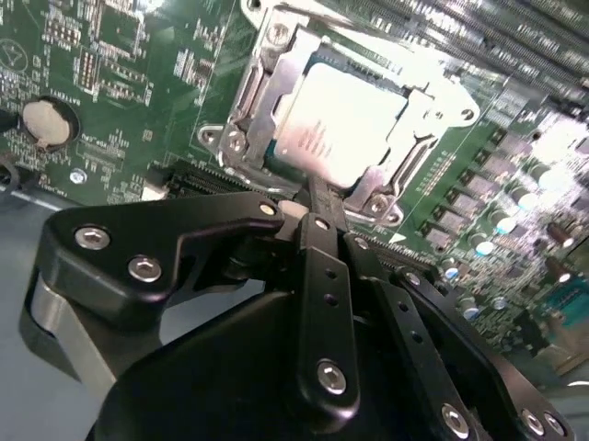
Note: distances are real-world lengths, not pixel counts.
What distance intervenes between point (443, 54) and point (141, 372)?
5.68 inches

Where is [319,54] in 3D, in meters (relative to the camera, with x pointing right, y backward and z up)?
(0.010, -0.137, 0.062)

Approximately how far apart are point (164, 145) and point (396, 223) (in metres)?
0.12

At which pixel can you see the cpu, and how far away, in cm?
(336,114), 14.6 cm

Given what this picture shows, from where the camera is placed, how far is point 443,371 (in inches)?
3.02

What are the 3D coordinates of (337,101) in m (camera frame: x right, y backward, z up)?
(0.017, -0.143, 0.046)

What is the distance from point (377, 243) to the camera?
0.591ft

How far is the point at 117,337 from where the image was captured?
0.218 feet

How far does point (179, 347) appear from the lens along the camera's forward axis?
0.208 feet

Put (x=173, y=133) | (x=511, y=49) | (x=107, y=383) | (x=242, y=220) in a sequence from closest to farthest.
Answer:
(x=107, y=383) → (x=242, y=220) → (x=511, y=49) → (x=173, y=133)

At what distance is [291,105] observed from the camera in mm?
147

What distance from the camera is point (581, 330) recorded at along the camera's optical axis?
7.40 inches

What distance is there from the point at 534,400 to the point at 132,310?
0.09 metres

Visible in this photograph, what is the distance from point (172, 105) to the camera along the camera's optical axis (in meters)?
0.16

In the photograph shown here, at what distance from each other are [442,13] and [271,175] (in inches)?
3.58

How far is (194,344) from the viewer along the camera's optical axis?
0.07 metres

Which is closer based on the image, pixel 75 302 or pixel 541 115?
pixel 75 302
